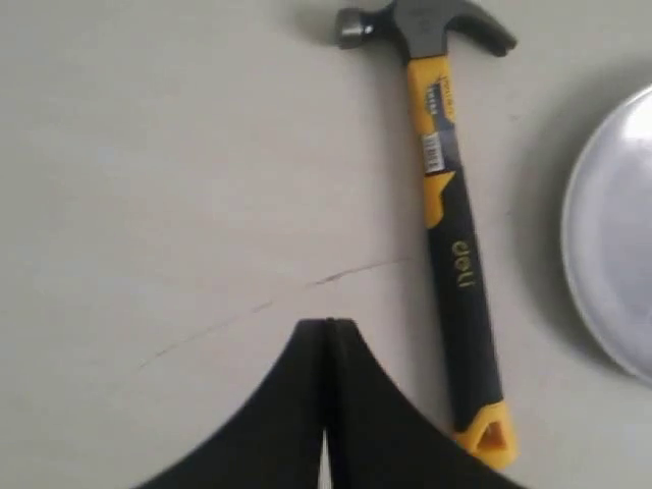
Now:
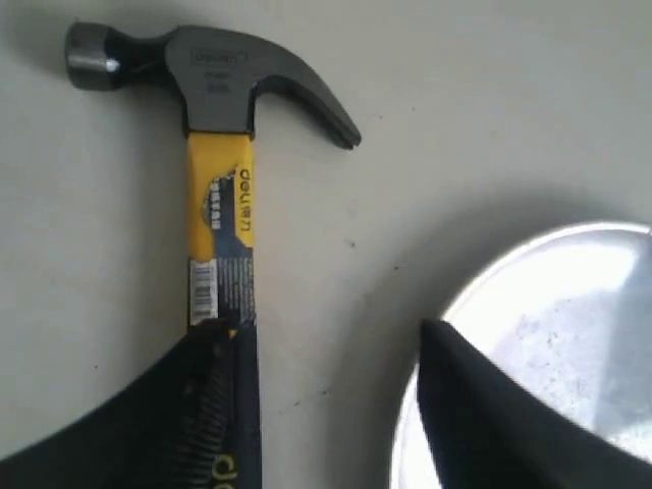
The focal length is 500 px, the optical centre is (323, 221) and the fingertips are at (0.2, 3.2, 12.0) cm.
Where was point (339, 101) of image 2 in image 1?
[499, 22]
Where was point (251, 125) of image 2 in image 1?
[445, 49]
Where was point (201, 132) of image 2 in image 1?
[417, 59]
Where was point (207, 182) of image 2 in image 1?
[425, 88]
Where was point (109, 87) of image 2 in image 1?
[360, 44]
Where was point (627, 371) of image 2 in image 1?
out of view
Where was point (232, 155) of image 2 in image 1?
[437, 69]
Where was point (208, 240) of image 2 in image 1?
[430, 122]
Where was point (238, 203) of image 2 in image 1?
[444, 97]
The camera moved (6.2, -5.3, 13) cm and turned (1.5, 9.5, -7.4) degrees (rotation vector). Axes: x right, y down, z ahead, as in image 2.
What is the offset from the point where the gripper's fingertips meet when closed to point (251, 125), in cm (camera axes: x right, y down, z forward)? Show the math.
Same point in image 1: (445, 49)
Lens distortion: small
Corrected for the turn = (445, 49) rotated by (-1.5, -9.5, 7.4) degrees = (379, 79)
Disparity in x = 379 - 251 = 128 px
Pixels from centre = 379 - 323 = 56 px
Depth = (focal length × move right - pixels from centre × move ahead) / disparity = (500 × 6.2 - 56 × 13) / 128 = (3100 - 728) / 128 = 2372 / 128 = 18.5 cm
Right of the camera = (x - centre x) × depth / focal length = (251 - 323) × 18.5 / 500 = -2.7 cm
Down from the camera = (y - centre y) × depth / focal length = (125 - 221) × 18.5 / 500 = -3.6 cm
Offset = (right, down, depth) - fingertips = (-2.7, -3.6, 18.5) - (0.2, 3.2, 12.0) = (-2.9, -6.8, 6.5) cm
Between the fingers? no
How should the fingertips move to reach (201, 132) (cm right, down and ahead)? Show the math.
Same point in image 1: (417, 59)
Lens distortion: small
Corrected for the turn = (417, 59) rotated by (-1.5, -9.5, 7.4) degrees = (351, 84)
Disparity in x = 351 - 201 = 150 px
Pixels from centre = 351 - 323 = 28 px
Depth = (focal length × move right - pixels from centre × move ahead) / disparity = (500 × 6.2 - 28 × 13) / 150 = (3100 - 364) / 150 = 2736 / 150 = 18.2 cm
Right of the camera = (x - centre x) × depth / focal length = (201 - 323) × 18.2 / 500 = -4.4 cm
Down from the camera = (y - centre y) × depth / focal length = (132 - 221) × 18.2 / 500 = -3.2 cm
Offset = (right, down, depth) - fingertips = (-4.4, -3.2, 18.2) - (0.2, 3.2, 12.0) = (-4.6, -6.4, 6.2) cm
Between the fingers? no
